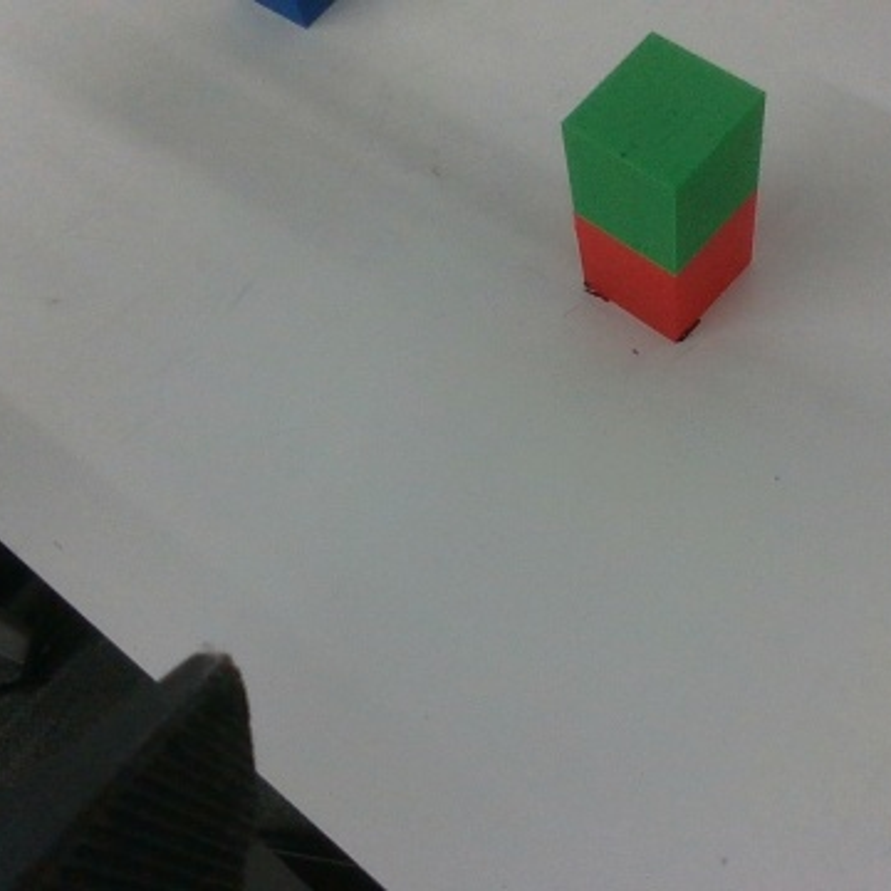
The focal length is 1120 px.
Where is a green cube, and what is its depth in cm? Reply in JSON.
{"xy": [662, 132], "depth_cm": 37.7}
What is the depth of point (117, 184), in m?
0.538
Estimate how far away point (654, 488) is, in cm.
43.3
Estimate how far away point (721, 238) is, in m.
0.425
